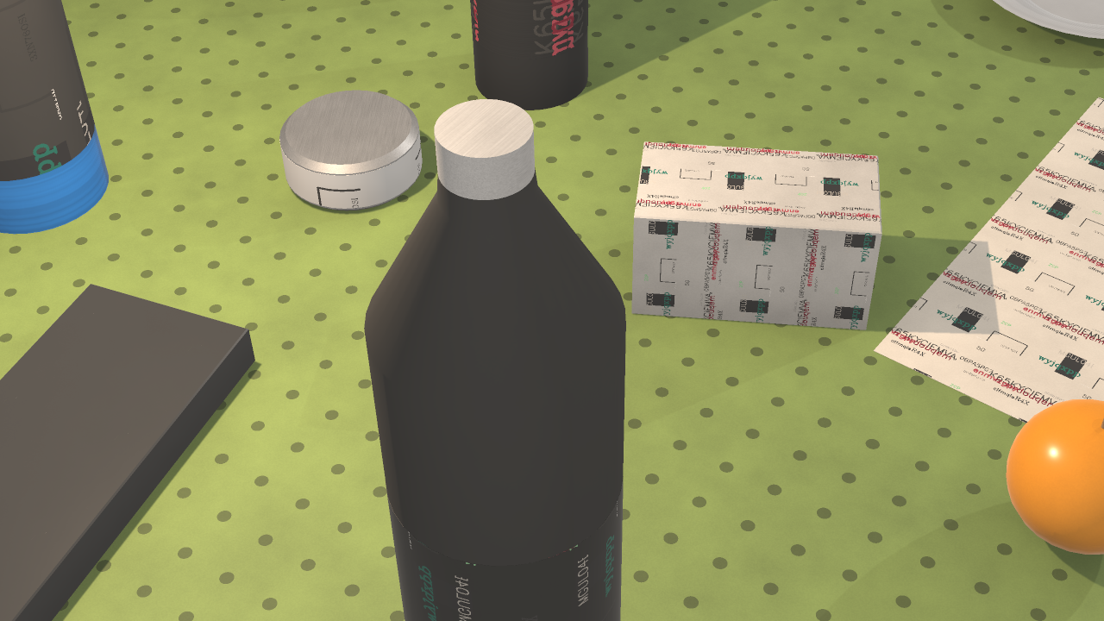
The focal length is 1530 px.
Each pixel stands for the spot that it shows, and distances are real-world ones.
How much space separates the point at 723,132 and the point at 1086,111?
0.24 meters

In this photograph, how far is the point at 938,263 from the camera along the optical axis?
88.2cm

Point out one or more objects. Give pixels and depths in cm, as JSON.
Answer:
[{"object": "bottle", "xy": [499, 392], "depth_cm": 48.0}, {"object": "can", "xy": [351, 150], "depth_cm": 91.4}]

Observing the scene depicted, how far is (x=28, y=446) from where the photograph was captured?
756 millimetres

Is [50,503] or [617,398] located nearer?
[617,398]

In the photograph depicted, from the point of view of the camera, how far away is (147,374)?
0.79 meters

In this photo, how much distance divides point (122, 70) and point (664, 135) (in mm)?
376

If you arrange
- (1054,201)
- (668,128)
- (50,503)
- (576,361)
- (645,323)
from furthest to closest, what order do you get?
(668,128), (1054,201), (645,323), (50,503), (576,361)

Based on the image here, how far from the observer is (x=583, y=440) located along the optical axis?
50.6 cm

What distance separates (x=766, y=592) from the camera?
28.08 inches

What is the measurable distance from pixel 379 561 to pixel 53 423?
183mm

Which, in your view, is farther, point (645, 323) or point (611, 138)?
point (611, 138)

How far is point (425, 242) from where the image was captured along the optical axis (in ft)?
1.57

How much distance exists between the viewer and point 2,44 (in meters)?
0.83

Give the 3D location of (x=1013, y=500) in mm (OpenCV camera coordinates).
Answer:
(217, 90, 720)

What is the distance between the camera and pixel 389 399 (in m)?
0.50

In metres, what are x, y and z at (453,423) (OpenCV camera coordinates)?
(-0.032, 0.036, 0.488)

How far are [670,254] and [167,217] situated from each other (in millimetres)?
315
